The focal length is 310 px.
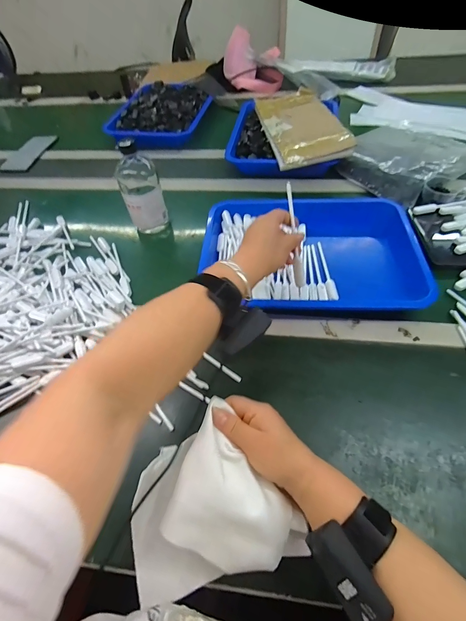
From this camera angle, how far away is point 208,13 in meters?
1.855

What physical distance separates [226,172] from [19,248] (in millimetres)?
473

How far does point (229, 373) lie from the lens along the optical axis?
1.417ft

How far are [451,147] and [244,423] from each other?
0.824 meters

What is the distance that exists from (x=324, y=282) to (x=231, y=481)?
0.347 m

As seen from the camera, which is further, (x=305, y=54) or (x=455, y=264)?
(x=305, y=54)

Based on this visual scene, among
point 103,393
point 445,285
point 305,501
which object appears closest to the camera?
point 103,393

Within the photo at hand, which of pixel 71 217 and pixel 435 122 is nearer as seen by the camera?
pixel 71 217

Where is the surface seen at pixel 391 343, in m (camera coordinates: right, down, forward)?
(0.232, 0.049, 0.450)

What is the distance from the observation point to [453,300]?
494 millimetres

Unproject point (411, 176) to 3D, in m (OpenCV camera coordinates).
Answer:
(0.373, -0.279, 0.643)

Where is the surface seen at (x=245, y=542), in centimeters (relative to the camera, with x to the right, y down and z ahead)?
(1.2, 21.9, 29.1)

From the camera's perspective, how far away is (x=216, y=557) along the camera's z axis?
0.287m

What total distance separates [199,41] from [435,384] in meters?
2.409

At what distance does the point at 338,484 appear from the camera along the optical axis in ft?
0.963

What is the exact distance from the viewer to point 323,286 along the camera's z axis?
0.514 meters

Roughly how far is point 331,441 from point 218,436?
0.159 meters

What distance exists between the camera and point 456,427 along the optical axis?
0.379 metres

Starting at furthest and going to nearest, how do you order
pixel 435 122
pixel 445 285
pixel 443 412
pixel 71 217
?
1. pixel 435 122
2. pixel 71 217
3. pixel 445 285
4. pixel 443 412

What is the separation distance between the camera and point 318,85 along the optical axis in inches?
39.20

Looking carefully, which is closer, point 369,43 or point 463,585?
point 463,585

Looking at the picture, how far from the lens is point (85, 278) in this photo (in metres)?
0.562

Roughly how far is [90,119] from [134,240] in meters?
0.728
